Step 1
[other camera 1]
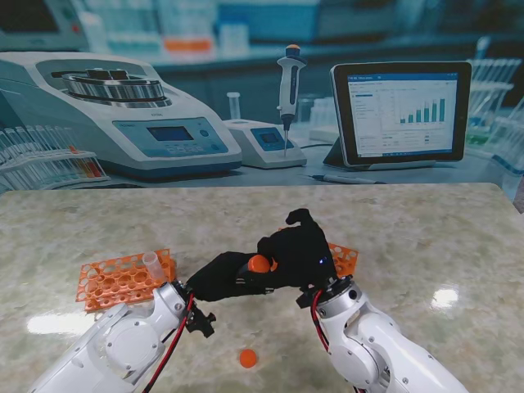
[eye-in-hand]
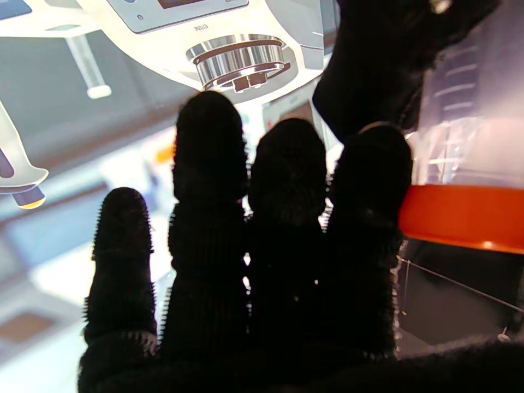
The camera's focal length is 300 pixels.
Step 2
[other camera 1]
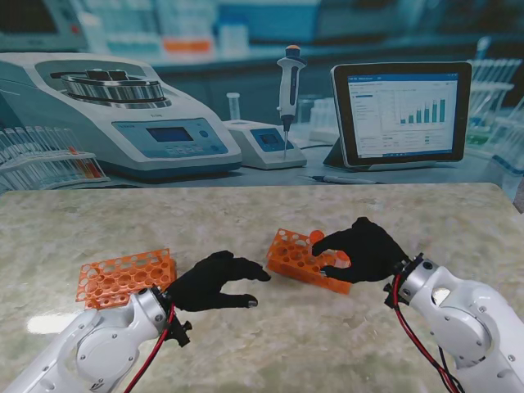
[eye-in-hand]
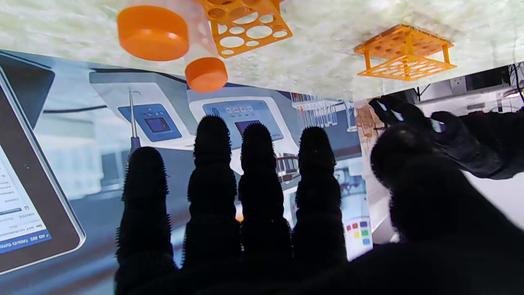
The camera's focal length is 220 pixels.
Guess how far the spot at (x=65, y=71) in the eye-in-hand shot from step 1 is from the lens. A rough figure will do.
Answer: 48cm
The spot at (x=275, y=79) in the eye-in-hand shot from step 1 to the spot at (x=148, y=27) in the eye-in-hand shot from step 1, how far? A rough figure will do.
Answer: 37cm
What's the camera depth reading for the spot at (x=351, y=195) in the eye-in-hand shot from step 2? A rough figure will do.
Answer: 132cm
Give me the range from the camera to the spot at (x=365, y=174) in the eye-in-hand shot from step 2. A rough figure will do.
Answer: 136cm
